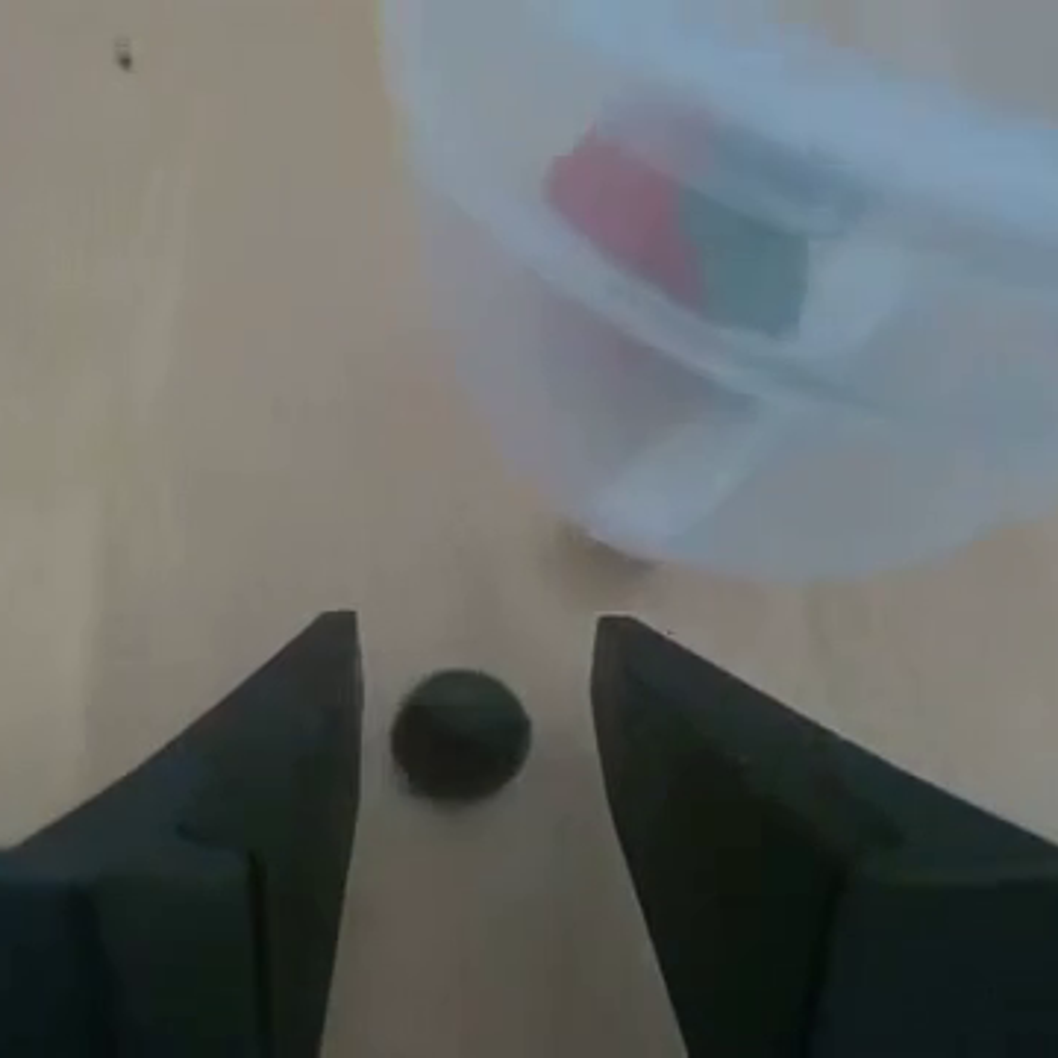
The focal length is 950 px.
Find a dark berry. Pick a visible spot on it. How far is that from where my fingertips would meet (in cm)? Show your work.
Where the fingertips would meet: pixel (486, 689), depth ~ 10.9 cm
Dark berry: pixel (462, 733), depth ~ 11.8 cm
Ahead = object depth - fingertip depth = 11.8 - 10.9 = 0.9 cm
Right of the fingertips ~ -0.2 cm
Down from the fingertips ~ 0.7 cm
Straight-line distance = sqrt(ahead**2 + right**2 + down**2) = sqrt(0.9**2 + (-0.2)**2 + 0.7**2) = 1.2 cm
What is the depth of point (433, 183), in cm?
14.6
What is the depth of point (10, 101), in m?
0.160
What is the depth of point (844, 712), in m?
0.120
